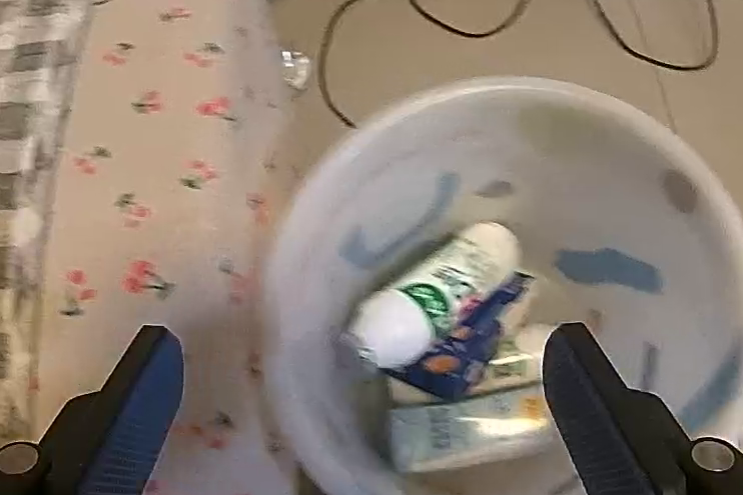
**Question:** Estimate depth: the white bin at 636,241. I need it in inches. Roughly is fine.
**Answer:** Approx. 11 inches.

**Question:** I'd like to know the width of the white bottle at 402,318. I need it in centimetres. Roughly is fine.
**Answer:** Approx. 3 centimetres.

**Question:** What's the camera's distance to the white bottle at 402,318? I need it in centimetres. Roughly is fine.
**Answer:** Approx. 28 centimetres.

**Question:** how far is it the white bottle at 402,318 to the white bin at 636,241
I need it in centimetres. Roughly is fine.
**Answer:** Approx. 12 centimetres.

